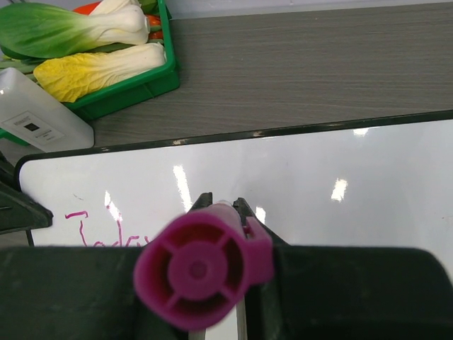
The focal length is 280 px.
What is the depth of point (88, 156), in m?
0.238
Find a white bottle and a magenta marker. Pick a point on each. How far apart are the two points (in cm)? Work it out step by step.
White bottle: at (33, 116), depth ≈ 39.7 cm
Magenta marker: at (199, 268), depth ≈ 4.5 cm
Gap across the image ≈ 29.1 cm
Depth gap = 39.7 - 4.5 = 35.2 cm
Straight-line distance = sqrt(gap across the image^2 + depth gap^2) = sqrt(29.1^2 + 35.2^2) = 45.7 cm
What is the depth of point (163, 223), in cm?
22.7
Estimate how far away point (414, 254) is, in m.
0.034
